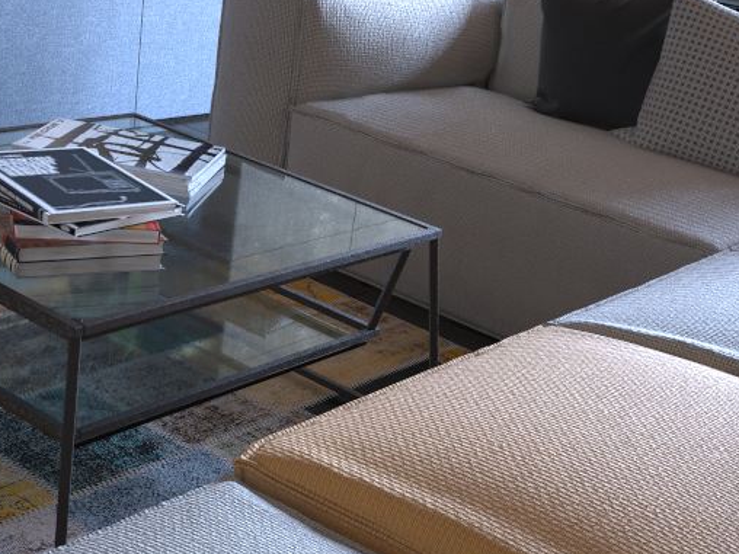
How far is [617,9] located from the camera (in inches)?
122

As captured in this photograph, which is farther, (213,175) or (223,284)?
(213,175)

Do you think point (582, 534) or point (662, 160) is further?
point (662, 160)

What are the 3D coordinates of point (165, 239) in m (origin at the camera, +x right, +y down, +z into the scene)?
(-0.28, -0.05, 1.78)

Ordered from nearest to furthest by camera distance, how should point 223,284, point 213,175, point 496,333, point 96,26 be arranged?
1. point 223,284
2. point 213,175
3. point 496,333
4. point 96,26

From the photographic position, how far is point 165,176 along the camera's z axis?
2.11 meters

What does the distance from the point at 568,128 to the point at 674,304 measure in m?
1.10

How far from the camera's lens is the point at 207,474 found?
81.7 inches

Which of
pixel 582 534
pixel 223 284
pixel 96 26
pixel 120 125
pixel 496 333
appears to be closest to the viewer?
pixel 582 534

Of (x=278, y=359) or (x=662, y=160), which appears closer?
(x=278, y=359)

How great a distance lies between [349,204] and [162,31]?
1.98 meters

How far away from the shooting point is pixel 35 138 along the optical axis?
2.19 meters

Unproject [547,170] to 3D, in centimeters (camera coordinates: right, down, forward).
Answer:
(38, -22, 274)

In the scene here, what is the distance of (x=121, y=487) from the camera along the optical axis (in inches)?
78.8

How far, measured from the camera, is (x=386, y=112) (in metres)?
3.03

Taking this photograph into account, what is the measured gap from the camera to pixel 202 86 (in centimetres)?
420

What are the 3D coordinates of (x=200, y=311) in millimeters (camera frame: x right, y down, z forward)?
(-290, 61, 2220)

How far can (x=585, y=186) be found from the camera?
2679mm

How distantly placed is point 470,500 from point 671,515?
0.21 m

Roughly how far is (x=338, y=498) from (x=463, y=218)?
147 cm

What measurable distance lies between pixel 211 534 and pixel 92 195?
2.10 ft

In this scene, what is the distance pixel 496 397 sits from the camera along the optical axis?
5.21 ft

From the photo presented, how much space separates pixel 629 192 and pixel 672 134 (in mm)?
332
